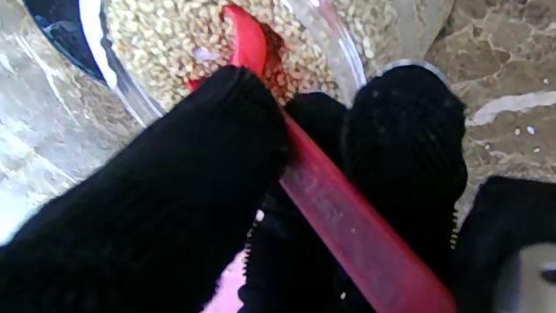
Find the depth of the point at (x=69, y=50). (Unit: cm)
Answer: Looks like 29.3 centimeters.
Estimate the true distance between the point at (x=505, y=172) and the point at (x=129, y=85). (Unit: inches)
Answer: Looks like 6.3 inches.
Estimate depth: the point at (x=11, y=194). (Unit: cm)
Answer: 52.4 centimeters or so.
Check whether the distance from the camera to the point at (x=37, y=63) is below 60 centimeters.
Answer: Yes.
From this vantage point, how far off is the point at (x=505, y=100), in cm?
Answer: Maybe 19.1 centimeters.
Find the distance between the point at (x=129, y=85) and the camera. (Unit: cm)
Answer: Roughly 16.6 centimeters.
